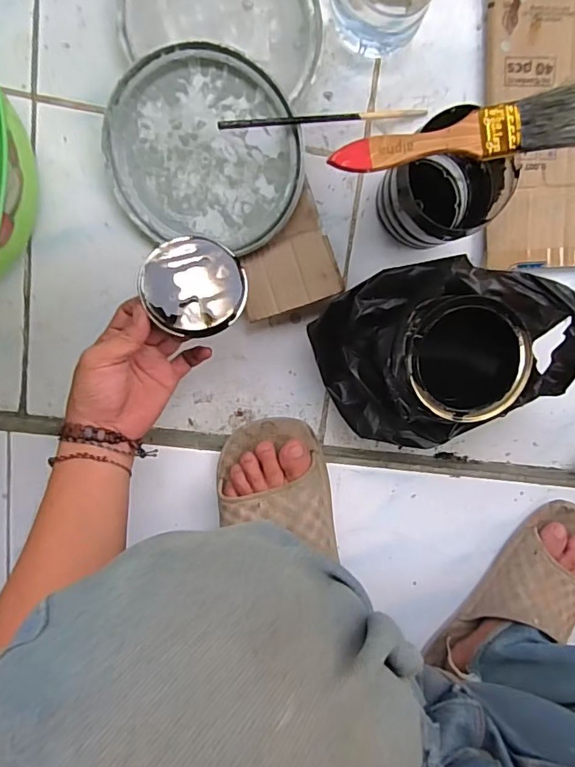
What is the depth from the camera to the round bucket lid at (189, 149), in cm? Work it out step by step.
Edges: (235, 50), (235, 255)
Real size parallel to the image plane ≈ 18.6 cm
Size in the image = 255 - 50 = 205 px
Focal length ≈ 490 px
Depth = focal length · real size / size in the image = 490 · 18.6 / 205 = 44.5 cm
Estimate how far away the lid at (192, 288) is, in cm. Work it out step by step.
Edges: (137, 288), (247, 288)
Real size parallel to the image plane ≈ 9.2 cm
Size in the image = 247 - 137 = 110 px
Depth = focal length · real size / size in the image = 490 · 9.2 / 110 = 41.0 cm
